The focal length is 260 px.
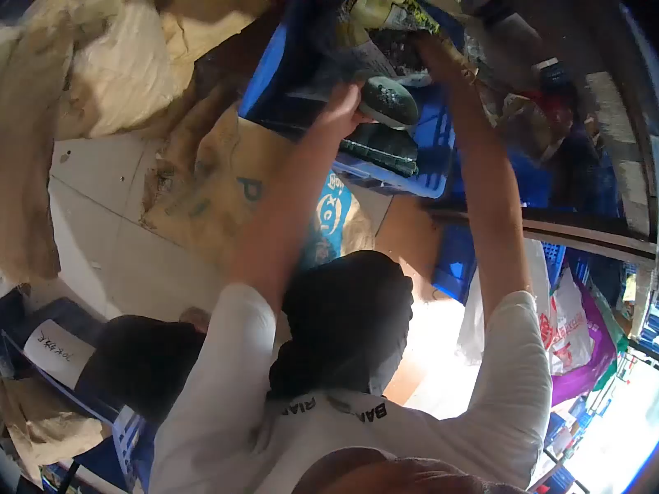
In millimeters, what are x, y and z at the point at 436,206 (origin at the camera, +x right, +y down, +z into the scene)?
(320, -120, 708)

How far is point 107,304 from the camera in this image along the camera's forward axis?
1.833 feet

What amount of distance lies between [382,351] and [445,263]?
0.538 m

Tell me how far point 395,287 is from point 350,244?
0.235 m

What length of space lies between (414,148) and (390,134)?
5.5 cm

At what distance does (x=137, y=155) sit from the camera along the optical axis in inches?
20.63

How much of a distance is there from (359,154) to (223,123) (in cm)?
25.9

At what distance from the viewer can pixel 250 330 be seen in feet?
0.807

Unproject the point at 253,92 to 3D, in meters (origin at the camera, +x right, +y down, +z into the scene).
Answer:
(-0.128, -0.271, 0.371)

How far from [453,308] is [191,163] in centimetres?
126.0

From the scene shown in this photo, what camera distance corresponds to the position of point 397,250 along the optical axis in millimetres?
731

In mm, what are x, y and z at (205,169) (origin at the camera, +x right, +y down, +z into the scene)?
(-268, -169, 488)

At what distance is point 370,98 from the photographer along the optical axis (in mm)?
440

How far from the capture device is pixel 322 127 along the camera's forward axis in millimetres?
358

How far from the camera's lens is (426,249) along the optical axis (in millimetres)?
740

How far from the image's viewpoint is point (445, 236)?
0.741 m

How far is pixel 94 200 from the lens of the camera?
54.2 centimetres
